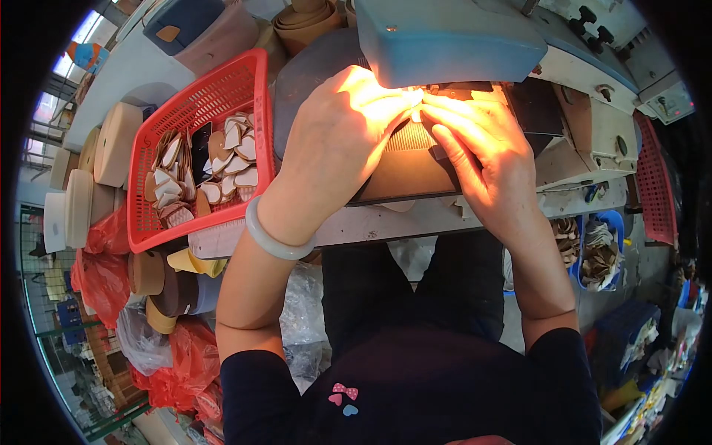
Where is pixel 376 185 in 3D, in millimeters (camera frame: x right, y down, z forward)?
(9, -40, 195)

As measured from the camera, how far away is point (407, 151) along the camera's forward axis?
19.3cm

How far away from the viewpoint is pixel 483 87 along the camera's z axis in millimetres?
188

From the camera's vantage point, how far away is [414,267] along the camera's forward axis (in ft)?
3.63

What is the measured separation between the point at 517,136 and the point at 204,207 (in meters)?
0.52

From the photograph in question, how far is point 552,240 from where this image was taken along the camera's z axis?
182mm

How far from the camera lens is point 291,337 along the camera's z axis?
2.586 feet

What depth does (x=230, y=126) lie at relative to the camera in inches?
14.59

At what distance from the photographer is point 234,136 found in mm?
347

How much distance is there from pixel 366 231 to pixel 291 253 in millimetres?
209

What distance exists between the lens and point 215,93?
0.33 metres

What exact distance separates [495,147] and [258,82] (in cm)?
33.1

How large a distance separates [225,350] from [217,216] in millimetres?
176

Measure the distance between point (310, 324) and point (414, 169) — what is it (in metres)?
0.77

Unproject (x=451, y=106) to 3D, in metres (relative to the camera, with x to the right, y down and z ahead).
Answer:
(0.074, -0.108, 0.167)

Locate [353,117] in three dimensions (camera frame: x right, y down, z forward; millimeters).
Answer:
(-8, -69, 125)

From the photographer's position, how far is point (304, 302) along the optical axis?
0.77 meters
